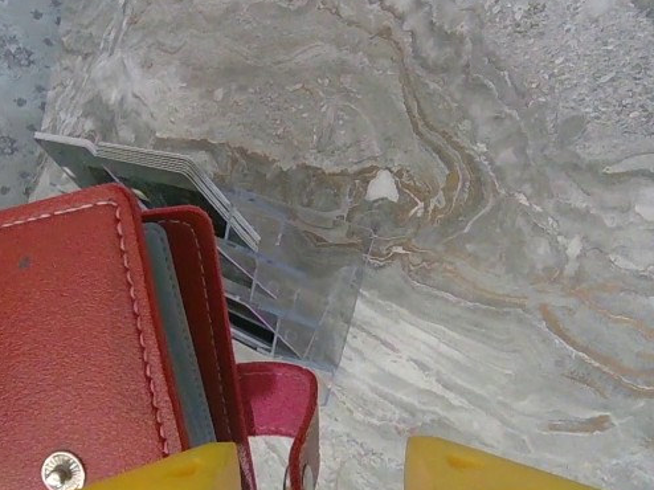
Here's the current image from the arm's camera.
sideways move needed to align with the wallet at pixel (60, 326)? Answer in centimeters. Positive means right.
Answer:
-5.0
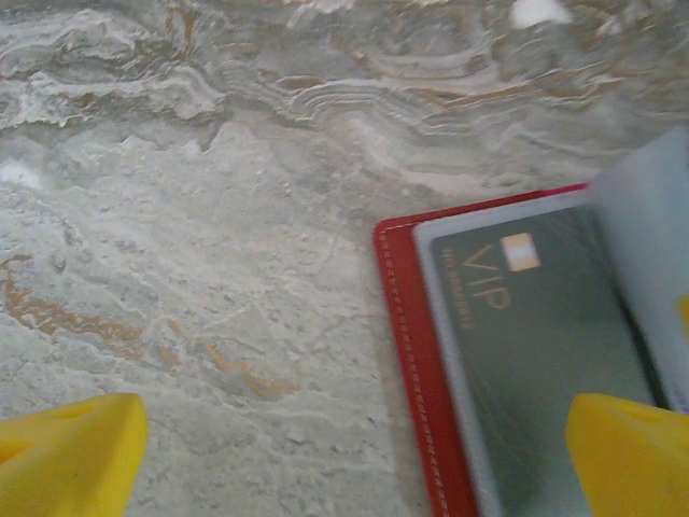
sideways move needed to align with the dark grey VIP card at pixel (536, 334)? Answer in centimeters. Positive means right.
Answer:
5.3
